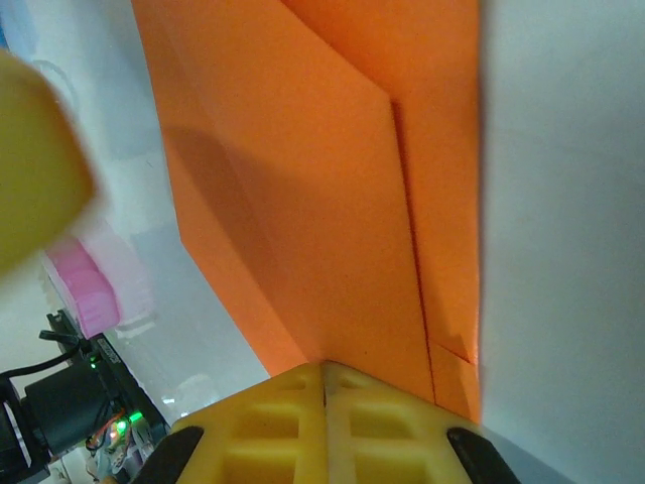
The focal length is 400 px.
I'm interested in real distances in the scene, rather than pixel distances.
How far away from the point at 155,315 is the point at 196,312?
6.4 centimetres

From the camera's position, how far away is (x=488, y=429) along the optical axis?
64 mm

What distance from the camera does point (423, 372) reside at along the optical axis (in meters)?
0.071

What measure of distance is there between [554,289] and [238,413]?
0.177ft

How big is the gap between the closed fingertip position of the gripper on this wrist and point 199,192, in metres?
0.061

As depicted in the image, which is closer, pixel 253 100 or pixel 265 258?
pixel 253 100

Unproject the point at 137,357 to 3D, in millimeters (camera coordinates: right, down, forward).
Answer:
(-135, 85, 291)

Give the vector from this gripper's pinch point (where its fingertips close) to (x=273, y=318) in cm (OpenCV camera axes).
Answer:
(-1.4, -1.3, 1.2)

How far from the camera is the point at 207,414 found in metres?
0.068

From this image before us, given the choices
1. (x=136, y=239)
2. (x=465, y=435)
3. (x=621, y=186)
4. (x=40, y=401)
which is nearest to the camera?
(x=621, y=186)

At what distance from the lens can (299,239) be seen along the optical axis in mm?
83

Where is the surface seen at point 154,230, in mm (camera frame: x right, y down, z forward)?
(-68, -5, 163)

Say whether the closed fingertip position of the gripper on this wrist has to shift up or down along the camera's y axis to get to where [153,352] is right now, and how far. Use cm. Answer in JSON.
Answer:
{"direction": "down", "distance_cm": 3.6}

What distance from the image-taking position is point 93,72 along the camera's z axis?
149 mm

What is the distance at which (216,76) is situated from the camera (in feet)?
0.270

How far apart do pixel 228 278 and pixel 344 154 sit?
0.068 metres

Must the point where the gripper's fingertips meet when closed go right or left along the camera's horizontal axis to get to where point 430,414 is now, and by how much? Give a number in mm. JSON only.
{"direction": "right", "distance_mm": 18}

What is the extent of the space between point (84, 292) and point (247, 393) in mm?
221

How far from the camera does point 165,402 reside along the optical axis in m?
0.269

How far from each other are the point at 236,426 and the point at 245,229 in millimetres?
47

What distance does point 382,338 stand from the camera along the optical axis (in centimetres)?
7.5

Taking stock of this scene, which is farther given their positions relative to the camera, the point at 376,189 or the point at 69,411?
the point at 69,411

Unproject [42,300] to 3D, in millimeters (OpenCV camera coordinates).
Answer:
(-415, 88, 585)

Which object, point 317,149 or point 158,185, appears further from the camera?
point 158,185

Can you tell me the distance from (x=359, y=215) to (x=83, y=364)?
37.2 centimetres

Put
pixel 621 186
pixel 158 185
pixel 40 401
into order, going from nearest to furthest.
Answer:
pixel 621 186, pixel 158 185, pixel 40 401

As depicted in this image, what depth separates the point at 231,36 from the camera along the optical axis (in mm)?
74
